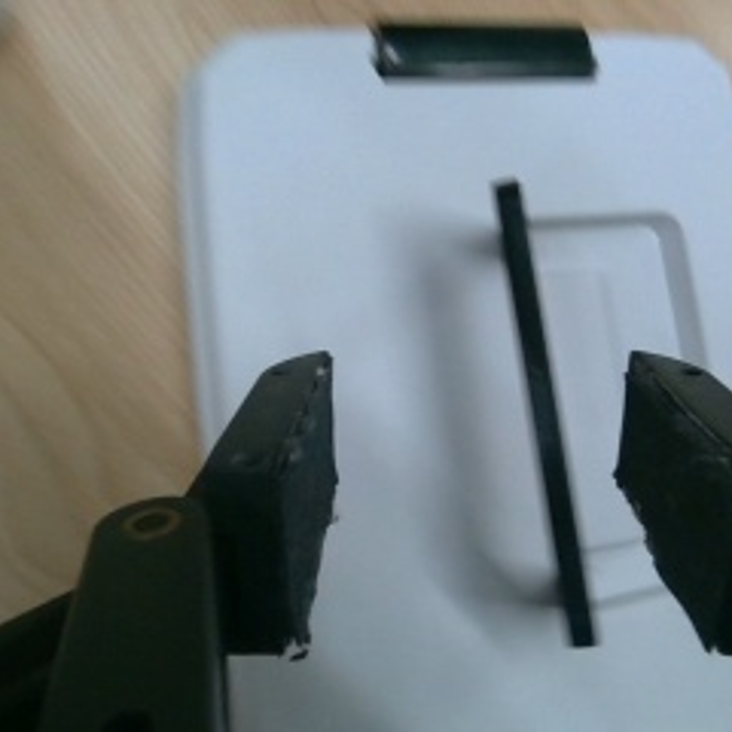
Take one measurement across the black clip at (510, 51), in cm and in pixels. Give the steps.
True size ≈ 6.8 cm
Edge pixels: (376, 51), (590, 51)
Size in pixels = 590 - 376 = 214 px
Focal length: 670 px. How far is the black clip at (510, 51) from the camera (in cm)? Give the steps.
Distance from the camera = focal length · true size / size in pixels = 670 · 6.8 / 214 = 21.3 cm
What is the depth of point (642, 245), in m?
0.204
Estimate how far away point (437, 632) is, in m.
0.170
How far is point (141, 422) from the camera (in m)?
0.187
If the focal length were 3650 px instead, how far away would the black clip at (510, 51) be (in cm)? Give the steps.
Distance from the camera = focal length · true size / size in pixels = 3650 · 6.8 / 214 = 116.0 cm
